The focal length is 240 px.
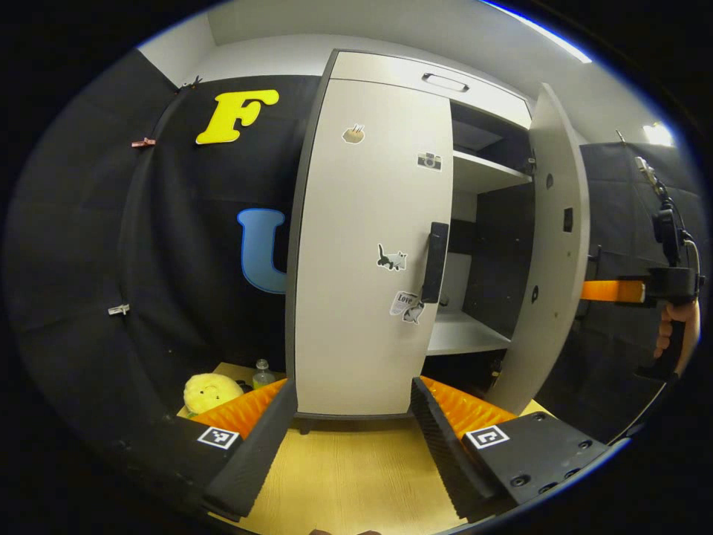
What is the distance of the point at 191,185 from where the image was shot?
643 millimetres

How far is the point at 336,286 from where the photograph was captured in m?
0.40

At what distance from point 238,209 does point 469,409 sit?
31.60 inches

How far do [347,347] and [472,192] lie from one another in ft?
2.14

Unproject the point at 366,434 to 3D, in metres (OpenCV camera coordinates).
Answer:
(0.031, 0.522, 0.504)

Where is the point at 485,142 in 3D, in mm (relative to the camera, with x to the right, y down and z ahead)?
(397, -437, 556)

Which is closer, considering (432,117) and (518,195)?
(432,117)

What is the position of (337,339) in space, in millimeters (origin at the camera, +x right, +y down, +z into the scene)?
(-34, 147, 412)

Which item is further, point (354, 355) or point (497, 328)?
point (497, 328)

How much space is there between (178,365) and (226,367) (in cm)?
26.6

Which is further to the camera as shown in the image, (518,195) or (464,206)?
(464,206)

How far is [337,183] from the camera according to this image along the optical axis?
368 mm

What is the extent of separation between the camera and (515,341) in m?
0.45

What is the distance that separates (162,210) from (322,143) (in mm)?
705

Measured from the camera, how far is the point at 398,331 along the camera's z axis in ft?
1.38

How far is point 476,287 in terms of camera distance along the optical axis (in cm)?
68.9

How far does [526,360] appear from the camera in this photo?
39.2cm

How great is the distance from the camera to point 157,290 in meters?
0.67

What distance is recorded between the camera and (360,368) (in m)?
0.43

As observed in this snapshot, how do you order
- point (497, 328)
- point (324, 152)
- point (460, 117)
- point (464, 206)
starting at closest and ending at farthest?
1. point (324, 152)
2. point (460, 117)
3. point (497, 328)
4. point (464, 206)

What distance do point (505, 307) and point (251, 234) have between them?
0.79 meters

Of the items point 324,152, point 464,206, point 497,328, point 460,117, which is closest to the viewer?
point 324,152

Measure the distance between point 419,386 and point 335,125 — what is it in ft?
1.44
